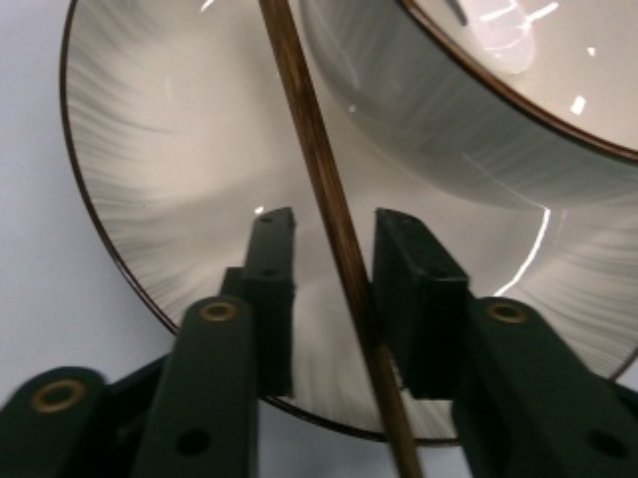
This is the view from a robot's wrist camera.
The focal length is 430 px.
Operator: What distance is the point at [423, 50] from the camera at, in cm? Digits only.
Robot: 7.2
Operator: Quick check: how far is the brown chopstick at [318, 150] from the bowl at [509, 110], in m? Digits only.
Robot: 0.036
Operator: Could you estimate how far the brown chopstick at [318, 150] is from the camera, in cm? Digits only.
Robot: 9.0
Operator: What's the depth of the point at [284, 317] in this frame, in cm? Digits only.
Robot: 7.5
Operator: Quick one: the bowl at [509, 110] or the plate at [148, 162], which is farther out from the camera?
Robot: plate
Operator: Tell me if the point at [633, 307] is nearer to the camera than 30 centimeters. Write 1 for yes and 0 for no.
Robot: 1
